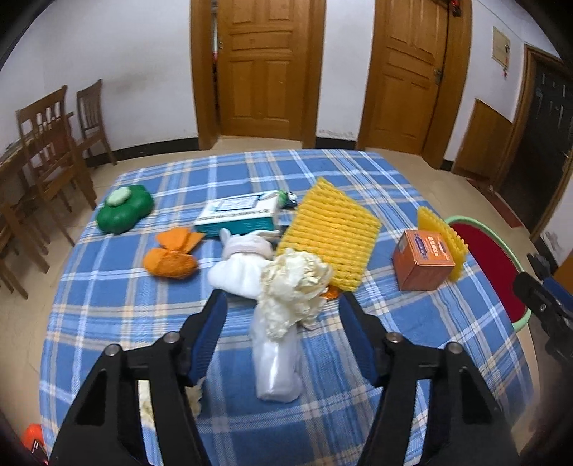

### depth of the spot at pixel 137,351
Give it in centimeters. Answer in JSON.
{"value_cm": 6.3}

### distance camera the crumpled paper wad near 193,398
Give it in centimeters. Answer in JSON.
{"value_cm": 10.4}

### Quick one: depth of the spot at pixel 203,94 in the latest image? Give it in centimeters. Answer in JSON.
{"value_cm": 139.6}

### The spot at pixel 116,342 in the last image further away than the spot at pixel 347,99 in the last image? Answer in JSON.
{"value": false}

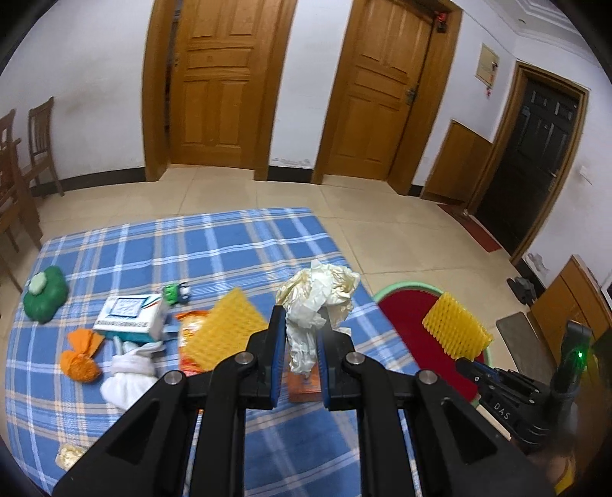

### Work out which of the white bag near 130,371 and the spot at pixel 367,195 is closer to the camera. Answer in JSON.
{"value": "white bag near 130,371"}

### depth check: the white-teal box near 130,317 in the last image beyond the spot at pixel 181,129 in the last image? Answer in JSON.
{"value": false}

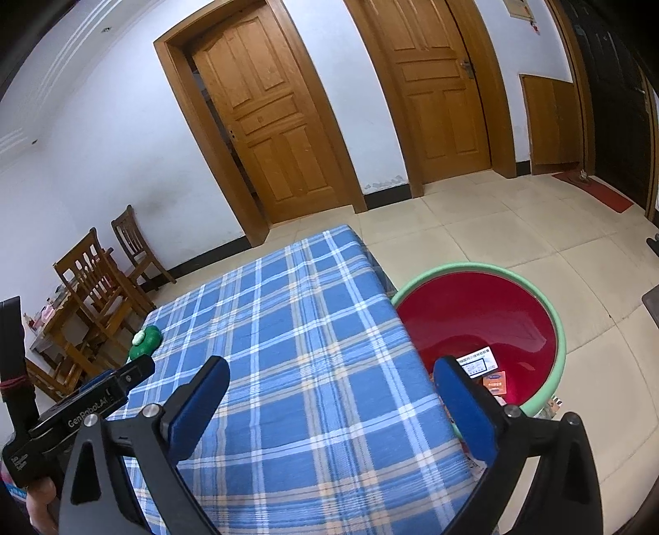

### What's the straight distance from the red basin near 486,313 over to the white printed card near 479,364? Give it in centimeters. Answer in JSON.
{"value_cm": 10.3}

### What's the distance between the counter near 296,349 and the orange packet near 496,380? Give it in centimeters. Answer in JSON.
{"value_cm": 36.0}

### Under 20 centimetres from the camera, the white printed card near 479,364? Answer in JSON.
{"value": false}

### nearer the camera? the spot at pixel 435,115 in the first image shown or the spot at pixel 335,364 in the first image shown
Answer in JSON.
{"value": "spot at pixel 335,364 in the first image shown"}

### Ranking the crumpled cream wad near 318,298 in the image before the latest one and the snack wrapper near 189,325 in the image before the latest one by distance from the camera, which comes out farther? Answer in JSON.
{"value": "snack wrapper"}

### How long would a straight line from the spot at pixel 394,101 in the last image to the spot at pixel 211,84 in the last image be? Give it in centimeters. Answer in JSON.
{"value_cm": 147.6}

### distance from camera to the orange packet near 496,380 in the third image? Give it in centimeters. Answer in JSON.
{"value_cm": 36.3}

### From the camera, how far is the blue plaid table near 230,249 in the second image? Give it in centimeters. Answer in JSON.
{"value_cm": 33.2}

